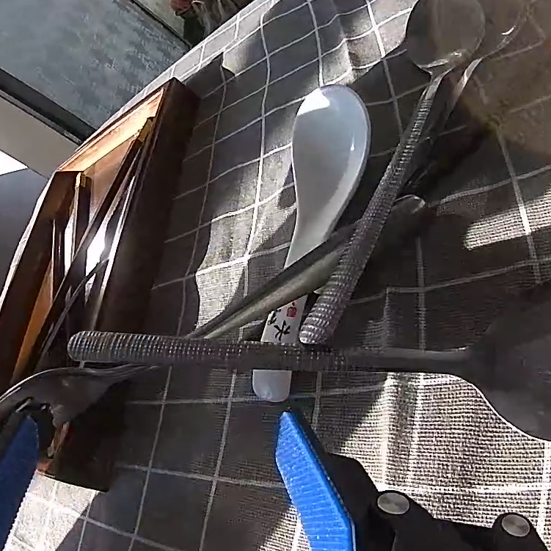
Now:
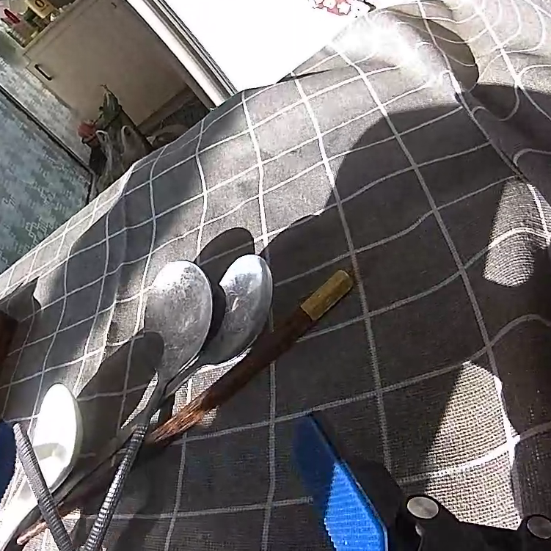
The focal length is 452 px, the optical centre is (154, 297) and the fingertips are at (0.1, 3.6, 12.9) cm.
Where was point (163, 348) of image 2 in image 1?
[435, 51]
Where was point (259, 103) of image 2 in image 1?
out of view
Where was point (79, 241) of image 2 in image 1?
[269, 12]
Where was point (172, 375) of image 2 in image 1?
[456, 67]
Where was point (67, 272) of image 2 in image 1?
[265, 36]
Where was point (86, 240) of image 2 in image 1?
[279, 9]
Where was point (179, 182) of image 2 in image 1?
out of view
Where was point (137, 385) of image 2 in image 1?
[409, 89]
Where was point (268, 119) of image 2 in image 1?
out of view
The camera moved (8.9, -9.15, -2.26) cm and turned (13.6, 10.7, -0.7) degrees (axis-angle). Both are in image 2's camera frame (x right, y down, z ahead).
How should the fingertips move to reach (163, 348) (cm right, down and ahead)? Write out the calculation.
Match in image 1: (435, 51)
Lens distortion: too large to triangulate
Estimated depth ≈ 22.2 cm
Right of the camera = (x − centre x) × depth ÷ focal length = (163 − 154) × 22.2 ÷ 452 = 0.4 cm
Down from the camera = (y − centre y) × depth ÷ focal length = (348 − 297) × 22.2 ÷ 452 = 2.5 cm
Offset = (right, down, depth) − fingertips = (0.4, 2.5, 22.2) − (0.1, 3.6, 12.9) = (0.3, -1.1, 9.3) cm
Between the fingers? no
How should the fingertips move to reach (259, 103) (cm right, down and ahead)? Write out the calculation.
Match in image 1: out of view, so can't triangulate
Estimated depth ≈ 27.8 cm
Right of the camera ≈ 7.0 cm
Down from the camera ≈ -13.1 cm
Offset = (right, down, depth) − fingertips = (7.0, -13.1, 27.8) − (0.1, 3.6, 12.9) = (6.9, -16.7, 14.9) cm
Between the fingers? no
